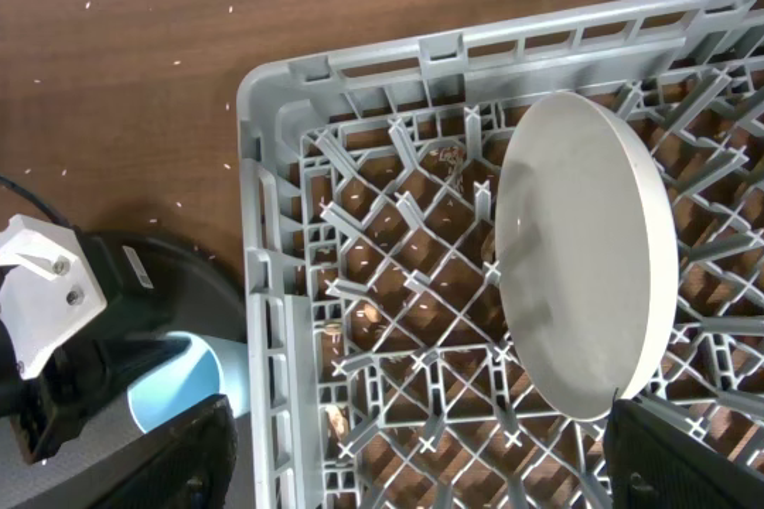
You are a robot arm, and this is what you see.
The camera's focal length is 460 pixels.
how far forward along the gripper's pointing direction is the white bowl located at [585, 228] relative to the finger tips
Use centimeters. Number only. 17.9
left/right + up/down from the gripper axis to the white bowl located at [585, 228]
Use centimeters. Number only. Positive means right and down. (9.9, 2.6)
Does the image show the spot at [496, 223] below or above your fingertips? above
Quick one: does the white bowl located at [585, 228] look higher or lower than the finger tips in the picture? higher
